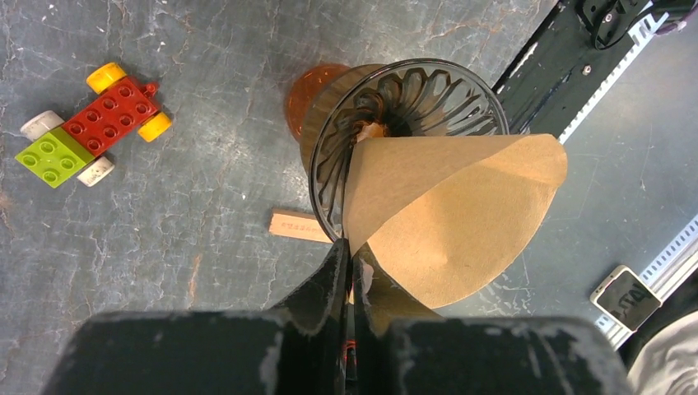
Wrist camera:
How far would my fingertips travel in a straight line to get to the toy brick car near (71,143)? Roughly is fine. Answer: Approx. 25 cm.
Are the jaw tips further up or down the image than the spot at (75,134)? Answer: Down.
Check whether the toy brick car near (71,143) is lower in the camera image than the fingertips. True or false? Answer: False.
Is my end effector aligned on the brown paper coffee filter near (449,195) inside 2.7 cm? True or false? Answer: False.
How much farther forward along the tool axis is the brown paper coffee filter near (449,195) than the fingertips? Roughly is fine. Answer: Approx. 4 cm.
